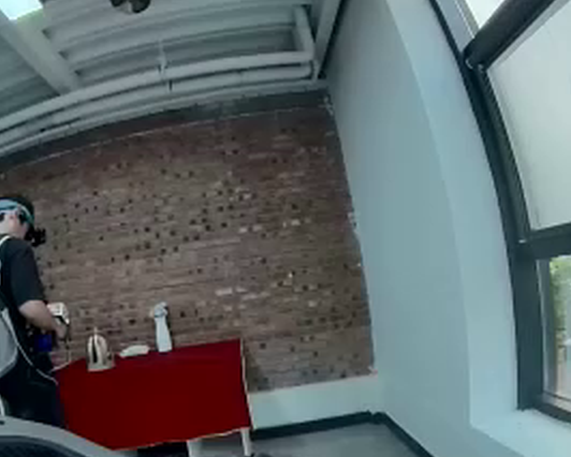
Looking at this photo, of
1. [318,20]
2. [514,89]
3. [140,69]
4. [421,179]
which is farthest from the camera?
[140,69]

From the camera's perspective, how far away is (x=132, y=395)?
1372mm

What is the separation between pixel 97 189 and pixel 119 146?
0.352 m

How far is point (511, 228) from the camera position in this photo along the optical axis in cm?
117.9

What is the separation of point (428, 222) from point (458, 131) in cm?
38.4

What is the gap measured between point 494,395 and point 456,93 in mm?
1227

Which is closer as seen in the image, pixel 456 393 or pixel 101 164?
pixel 456 393

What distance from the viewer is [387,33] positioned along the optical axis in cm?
144.2

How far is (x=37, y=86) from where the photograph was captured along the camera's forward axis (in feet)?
6.660

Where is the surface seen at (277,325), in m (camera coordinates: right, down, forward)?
(-0.043, 0.627, 2.078)

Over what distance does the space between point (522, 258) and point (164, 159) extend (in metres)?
2.156

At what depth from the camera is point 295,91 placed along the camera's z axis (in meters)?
2.425

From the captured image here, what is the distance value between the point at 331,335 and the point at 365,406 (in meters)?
0.548

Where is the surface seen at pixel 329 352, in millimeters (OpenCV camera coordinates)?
(305, 813, 2065)

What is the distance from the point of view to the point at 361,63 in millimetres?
1790

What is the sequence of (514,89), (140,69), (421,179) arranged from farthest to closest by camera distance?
(140,69) → (421,179) → (514,89)

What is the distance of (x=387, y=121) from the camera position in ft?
5.296

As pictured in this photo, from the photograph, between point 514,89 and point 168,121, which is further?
point 168,121

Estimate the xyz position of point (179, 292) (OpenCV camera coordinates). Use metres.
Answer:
(-0.703, 0.415, 2.069)

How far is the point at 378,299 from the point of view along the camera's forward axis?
198.2cm

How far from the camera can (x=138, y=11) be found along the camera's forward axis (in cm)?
147.9

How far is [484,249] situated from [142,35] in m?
2.316
